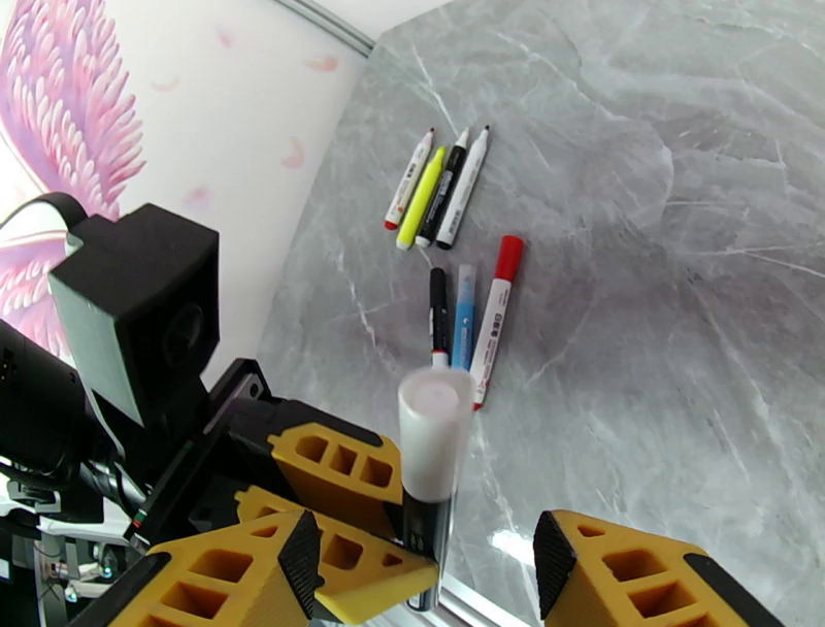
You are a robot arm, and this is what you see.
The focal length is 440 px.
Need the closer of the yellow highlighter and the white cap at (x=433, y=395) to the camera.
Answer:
the white cap
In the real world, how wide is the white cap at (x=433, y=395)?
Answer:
around 0.014 m
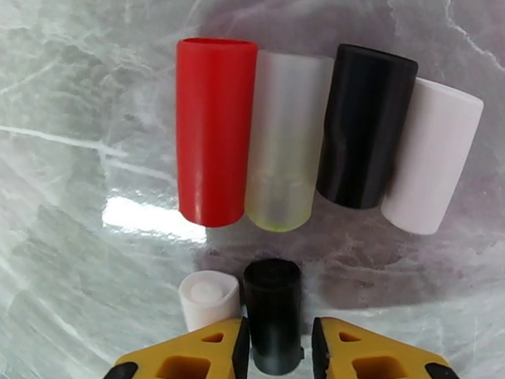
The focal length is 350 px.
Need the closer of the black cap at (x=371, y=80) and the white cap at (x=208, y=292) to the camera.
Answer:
the black cap
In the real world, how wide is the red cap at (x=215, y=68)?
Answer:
around 0.015 m
